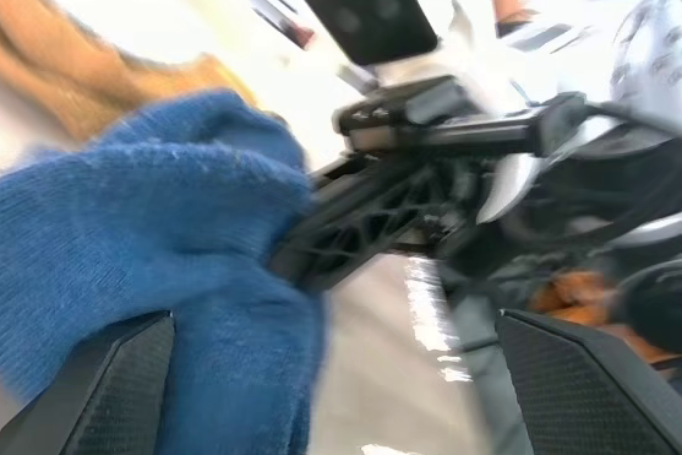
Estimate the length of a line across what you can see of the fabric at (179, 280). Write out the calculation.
Actual size: about 7.6 cm
Endpoints: (12, 171), (317, 370)
Size in pixels = sqrt((317 - 12)^2 + (370 - 171)^2) = 364 px
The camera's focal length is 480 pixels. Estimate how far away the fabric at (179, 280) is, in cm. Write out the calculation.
Distance = focal length * actual size / size in pixels = 480 * 7.6 / 364 = 10.0 cm
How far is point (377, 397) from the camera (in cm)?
16.4
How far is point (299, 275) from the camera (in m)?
0.127
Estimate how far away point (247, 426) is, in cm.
10.1
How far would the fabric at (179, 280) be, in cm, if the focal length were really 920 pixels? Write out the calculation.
Distance = focal length * actual size / size in pixels = 920 * 7.6 / 364 = 19.2 cm
